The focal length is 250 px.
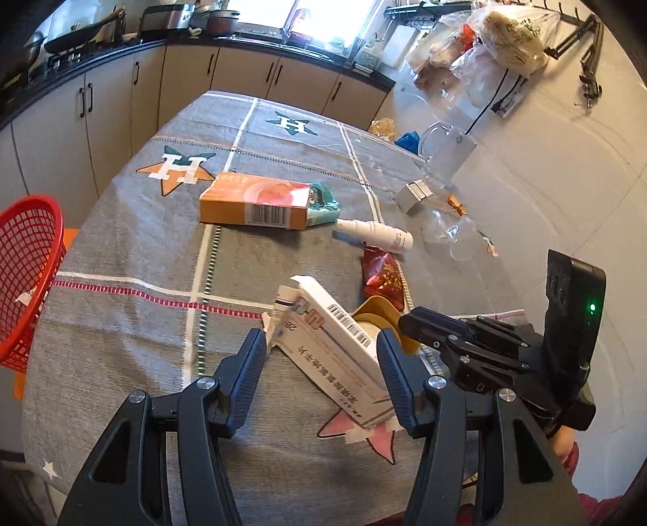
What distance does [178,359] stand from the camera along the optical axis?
0.141 m

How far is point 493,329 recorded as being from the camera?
0.565ft

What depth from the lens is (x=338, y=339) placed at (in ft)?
0.508

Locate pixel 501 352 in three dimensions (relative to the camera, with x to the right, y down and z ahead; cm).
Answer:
(14.8, 6.9, 15.8)

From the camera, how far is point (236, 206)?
21.0 centimetres

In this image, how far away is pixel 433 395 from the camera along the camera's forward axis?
2.72 inches

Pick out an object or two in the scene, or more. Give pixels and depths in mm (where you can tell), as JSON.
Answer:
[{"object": "long white medicine box", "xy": [336, 344], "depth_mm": 157}, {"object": "grey-clothed table", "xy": [121, 251], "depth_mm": 161}, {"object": "red basket", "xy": [28, 275]}, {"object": "small tube", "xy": [379, 234], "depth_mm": 275}]

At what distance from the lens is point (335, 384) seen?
6.41 inches

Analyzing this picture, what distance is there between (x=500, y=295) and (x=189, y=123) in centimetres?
61.6

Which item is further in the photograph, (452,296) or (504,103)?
(504,103)

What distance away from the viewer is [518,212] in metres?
0.522

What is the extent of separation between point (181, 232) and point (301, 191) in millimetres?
121

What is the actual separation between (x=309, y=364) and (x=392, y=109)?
149.8 centimetres

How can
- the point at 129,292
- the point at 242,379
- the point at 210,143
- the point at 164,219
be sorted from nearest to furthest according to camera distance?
the point at 242,379
the point at 129,292
the point at 164,219
the point at 210,143

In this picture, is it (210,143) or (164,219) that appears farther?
(210,143)

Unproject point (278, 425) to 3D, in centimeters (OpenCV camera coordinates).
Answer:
(-3.0, 10.6, 14.3)

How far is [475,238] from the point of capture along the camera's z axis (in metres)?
0.319

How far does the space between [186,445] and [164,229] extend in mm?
201
